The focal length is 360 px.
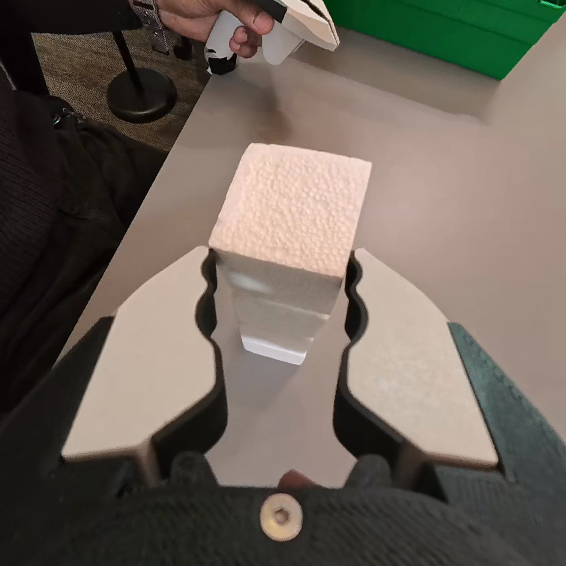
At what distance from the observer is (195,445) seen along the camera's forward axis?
7.3 cm

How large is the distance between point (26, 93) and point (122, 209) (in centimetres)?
14.5

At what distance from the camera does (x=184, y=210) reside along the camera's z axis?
0.349 metres

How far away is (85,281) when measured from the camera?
1.204 feet

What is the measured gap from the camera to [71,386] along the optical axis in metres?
0.074

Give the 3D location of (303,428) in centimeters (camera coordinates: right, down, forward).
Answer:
(1.7, 11.6, 29.0)

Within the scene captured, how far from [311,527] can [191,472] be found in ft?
0.070

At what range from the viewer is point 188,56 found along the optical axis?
4.396ft

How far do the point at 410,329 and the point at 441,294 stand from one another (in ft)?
0.885

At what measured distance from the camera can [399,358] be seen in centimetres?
8.3

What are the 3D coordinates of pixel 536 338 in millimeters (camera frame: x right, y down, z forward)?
(231, 50, 325)

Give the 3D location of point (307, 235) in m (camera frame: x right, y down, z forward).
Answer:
(0.009, -0.017, 0.123)

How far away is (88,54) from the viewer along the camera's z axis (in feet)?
4.393

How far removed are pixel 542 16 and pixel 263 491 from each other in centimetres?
50.2

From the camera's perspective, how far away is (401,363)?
0.268 ft

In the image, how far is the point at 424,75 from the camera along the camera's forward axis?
1.400ft
